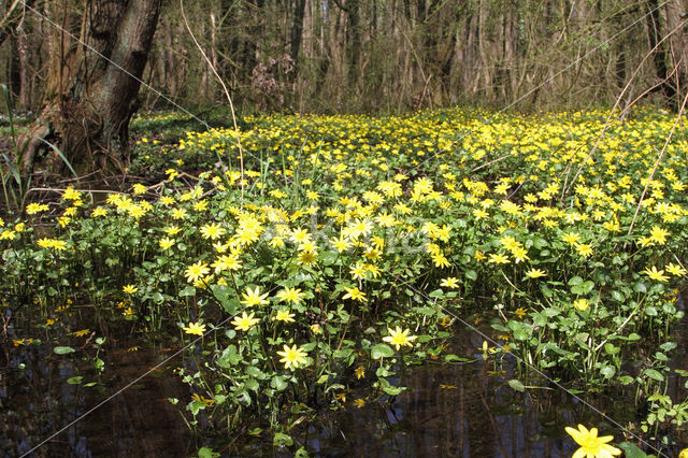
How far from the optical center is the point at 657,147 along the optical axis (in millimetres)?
5844

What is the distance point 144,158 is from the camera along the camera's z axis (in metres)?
5.65

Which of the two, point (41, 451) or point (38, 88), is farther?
point (38, 88)

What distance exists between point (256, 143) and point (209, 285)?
423 centimetres

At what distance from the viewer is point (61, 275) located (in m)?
2.66

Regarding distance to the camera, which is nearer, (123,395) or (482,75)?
(123,395)

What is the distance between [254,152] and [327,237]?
3.38m

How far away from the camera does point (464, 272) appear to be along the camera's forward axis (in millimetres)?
2666

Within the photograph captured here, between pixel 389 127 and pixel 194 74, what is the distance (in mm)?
7590

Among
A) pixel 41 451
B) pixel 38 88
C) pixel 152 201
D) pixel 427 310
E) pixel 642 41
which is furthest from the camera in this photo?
pixel 38 88

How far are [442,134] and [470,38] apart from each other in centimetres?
874

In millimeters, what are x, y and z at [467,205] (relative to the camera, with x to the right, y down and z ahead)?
(819, -154, 3410)

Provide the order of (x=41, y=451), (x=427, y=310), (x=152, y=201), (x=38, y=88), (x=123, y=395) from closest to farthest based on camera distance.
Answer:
1. (x=41, y=451)
2. (x=123, y=395)
3. (x=427, y=310)
4. (x=152, y=201)
5. (x=38, y=88)

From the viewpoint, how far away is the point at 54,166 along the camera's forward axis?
5121mm

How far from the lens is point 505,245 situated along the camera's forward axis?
2447mm

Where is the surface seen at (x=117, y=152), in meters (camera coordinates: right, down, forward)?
(-2.47, -0.84, 5.59)

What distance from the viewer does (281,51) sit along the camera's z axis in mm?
12969

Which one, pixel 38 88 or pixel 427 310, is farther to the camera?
pixel 38 88

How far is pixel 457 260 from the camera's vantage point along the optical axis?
2750 mm

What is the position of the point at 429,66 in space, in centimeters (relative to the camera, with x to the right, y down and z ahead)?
(209, -398, 1252)

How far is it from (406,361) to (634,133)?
18.7 ft

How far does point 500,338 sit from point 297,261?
954 millimetres

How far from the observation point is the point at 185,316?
2.47 meters
